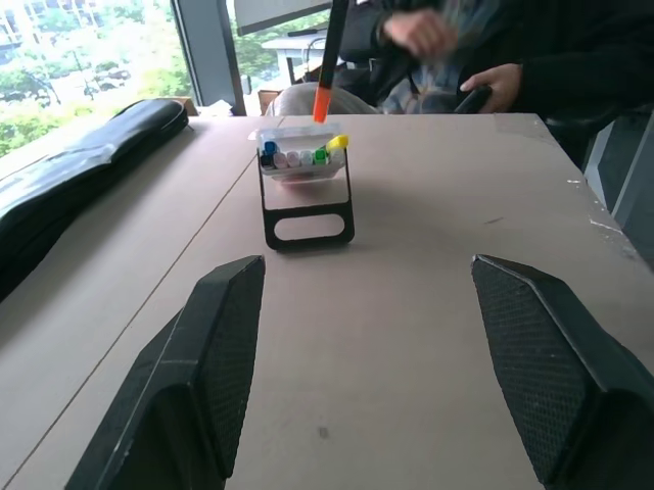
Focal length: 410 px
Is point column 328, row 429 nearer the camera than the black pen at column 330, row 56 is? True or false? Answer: true
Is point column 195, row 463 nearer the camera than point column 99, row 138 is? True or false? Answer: true
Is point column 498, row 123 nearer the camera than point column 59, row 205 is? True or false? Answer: false
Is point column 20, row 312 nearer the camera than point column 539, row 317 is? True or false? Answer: false
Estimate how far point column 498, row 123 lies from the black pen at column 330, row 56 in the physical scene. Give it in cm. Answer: approximately 41.0 centimeters
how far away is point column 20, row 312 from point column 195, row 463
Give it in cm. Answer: approximately 34.6 centimeters
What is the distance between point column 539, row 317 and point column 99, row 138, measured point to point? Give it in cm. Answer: approximately 63.0 centimeters
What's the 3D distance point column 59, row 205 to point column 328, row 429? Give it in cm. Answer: approximately 37.8 centimeters
